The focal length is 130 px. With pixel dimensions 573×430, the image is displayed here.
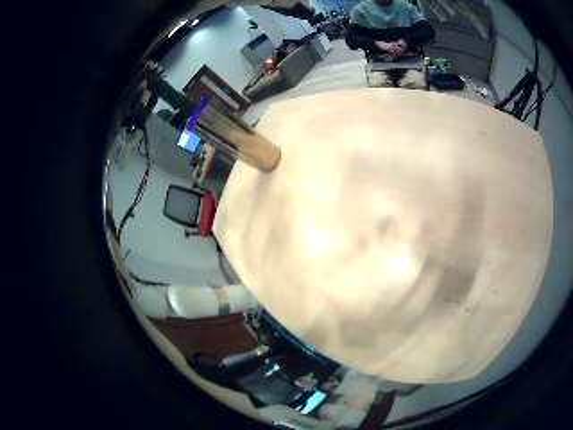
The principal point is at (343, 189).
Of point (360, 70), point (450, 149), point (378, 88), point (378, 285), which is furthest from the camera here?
point (360, 70)

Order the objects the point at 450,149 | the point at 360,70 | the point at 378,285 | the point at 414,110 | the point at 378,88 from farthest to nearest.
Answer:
the point at 360,70 > the point at 378,88 > the point at 414,110 > the point at 450,149 > the point at 378,285

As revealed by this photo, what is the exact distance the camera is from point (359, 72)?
1574mm

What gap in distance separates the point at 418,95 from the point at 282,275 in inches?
24.30

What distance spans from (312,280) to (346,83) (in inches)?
83.76

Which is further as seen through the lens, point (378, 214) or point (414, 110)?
point (414, 110)

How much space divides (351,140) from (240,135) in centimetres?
29.8

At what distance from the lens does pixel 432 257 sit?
0.195m

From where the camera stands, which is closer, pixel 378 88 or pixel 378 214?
pixel 378 214

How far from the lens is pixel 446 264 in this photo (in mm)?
180

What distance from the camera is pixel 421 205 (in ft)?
0.756

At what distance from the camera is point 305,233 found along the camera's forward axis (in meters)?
0.299

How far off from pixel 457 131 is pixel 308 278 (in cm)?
48.4

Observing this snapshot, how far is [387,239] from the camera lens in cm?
23.4

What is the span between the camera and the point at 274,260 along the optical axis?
305mm

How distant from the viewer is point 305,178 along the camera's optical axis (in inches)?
13.85

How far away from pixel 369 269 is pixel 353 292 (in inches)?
2.33

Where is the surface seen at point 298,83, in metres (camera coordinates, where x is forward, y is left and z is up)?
(2.095, 0.890, 2.061)

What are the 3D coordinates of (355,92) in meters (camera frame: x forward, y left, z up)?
(0.403, -0.040, 0.338)

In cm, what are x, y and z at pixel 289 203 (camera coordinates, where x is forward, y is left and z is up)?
(34.5, 14.7, -3.7)

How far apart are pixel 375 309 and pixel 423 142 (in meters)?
0.360

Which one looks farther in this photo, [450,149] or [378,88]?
[378,88]

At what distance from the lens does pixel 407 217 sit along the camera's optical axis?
0.233 meters
